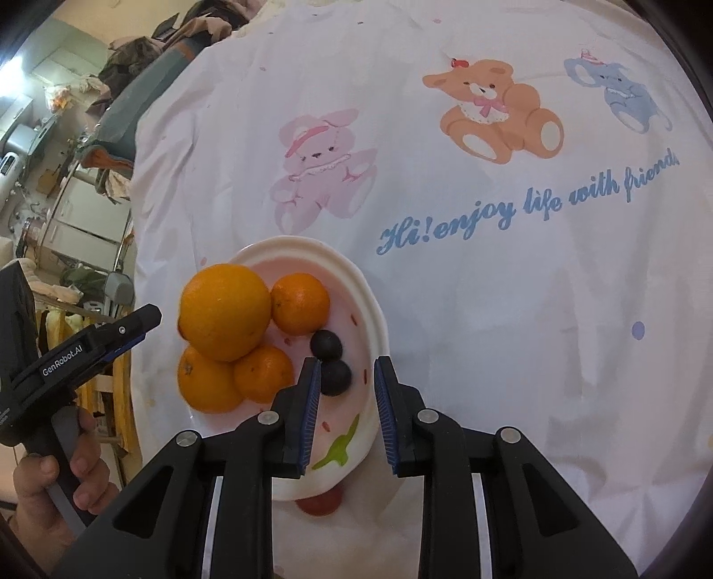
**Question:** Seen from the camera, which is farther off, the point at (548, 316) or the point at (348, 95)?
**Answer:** the point at (348, 95)

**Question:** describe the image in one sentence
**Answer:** Open black gripper jaws are over a white cloth printed with cartoon animals, where a plate holds several orange fruits and two small dark round objects, with a hand and a cluttered room at the left.

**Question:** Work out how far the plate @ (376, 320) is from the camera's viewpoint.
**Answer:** 15.7cm

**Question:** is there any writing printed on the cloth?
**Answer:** Yes, in blue script.

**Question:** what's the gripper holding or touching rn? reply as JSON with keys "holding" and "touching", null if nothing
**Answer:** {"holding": null, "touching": null}

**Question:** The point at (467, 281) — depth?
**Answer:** 15.0cm

